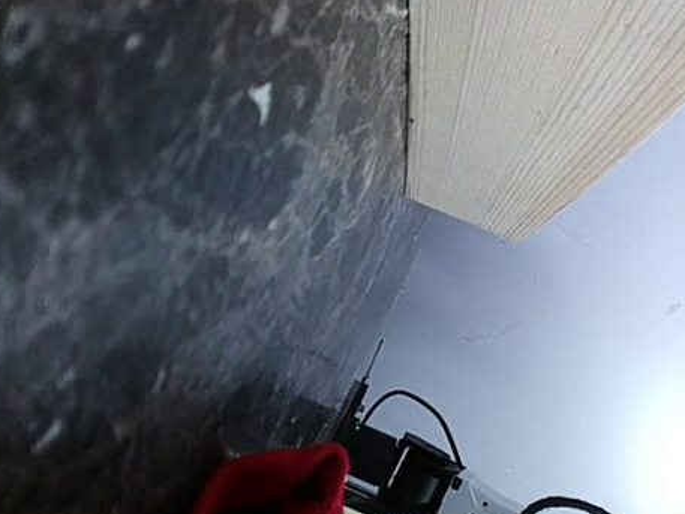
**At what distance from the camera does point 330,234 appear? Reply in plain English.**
The range from the camera to point 330,234 is 104 mm.

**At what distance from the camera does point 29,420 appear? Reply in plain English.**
The range from the camera to point 29,420 is 30 mm.

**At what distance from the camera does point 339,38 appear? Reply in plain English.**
The range from the camera to point 339,38 is 62 mm.

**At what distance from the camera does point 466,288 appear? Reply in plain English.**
The range from the camera to point 466,288 is 722 mm.

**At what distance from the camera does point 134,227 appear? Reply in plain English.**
The range from the camera to point 134,227 is 36 mm.

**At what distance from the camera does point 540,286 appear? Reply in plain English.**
The range from the camera to point 540,286 is 695 mm.

